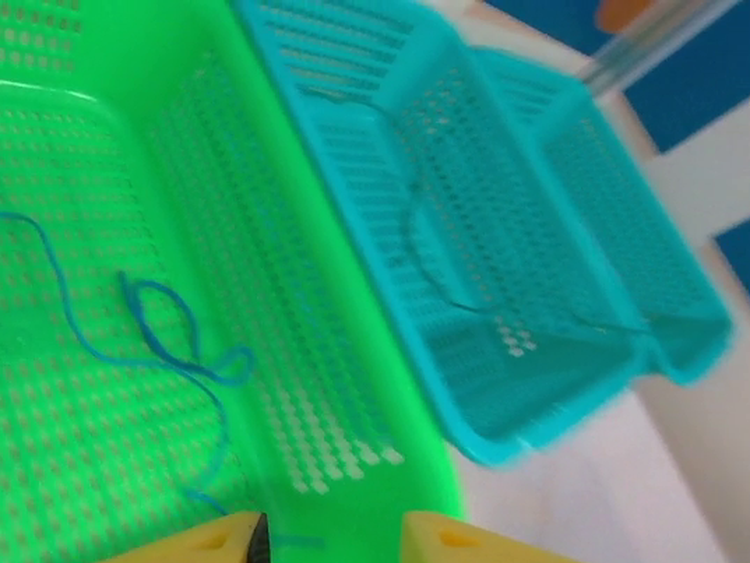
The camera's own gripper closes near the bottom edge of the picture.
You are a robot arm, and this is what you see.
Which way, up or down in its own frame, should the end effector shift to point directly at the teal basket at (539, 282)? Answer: down
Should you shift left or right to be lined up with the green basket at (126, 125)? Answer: left
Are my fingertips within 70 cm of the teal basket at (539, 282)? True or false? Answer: True.
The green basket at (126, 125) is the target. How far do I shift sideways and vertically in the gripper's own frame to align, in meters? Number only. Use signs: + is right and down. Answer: -0.125, -0.043
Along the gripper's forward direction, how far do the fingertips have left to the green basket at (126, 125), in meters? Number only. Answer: 0.286
